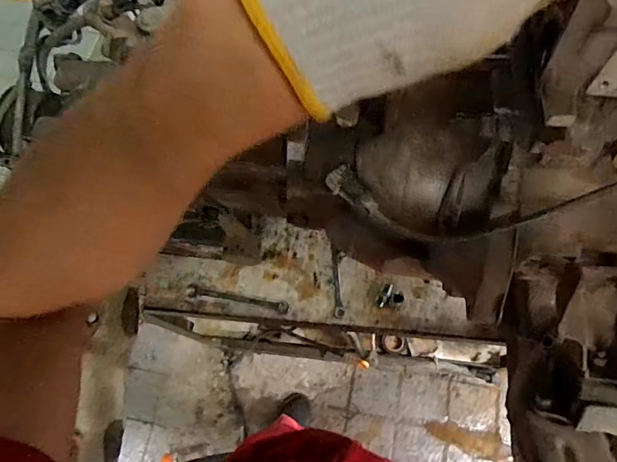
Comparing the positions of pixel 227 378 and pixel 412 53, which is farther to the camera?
pixel 227 378

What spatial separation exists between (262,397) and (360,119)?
1.281 metres

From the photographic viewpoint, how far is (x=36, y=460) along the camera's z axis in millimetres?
216

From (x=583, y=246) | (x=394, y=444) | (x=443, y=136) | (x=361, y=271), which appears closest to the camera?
(x=443, y=136)

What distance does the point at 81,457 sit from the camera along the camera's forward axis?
57.9cm

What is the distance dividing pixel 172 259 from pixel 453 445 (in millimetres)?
1127

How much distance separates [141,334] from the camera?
60.23 inches

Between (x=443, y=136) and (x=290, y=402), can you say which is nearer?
(x=443, y=136)

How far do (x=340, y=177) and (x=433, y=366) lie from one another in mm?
831

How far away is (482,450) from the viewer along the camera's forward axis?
1393 mm

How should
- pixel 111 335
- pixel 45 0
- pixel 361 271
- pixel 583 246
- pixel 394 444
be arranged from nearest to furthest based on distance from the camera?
1. pixel 583 246
2. pixel 45 0
3. pixel 111 335
4. pixel 361 271
5. pixel 394 444

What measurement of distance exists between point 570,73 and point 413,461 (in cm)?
140.7

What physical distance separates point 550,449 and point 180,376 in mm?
1259

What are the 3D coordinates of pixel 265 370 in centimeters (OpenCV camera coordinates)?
(-14.3, 46.8, 151.5)

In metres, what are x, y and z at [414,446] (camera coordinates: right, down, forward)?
(0.333, 0.682, 1.424)

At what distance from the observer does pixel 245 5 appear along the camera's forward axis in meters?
0.152

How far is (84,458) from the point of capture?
584 millimetres

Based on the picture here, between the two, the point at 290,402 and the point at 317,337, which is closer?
the point at 317,337

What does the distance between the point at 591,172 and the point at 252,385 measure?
1.327m

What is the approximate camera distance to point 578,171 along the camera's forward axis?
1.290 ft

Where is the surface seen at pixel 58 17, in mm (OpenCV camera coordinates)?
(-293, -250, 528)

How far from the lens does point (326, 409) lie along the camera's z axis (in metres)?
1.467

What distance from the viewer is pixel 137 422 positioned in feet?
4.772
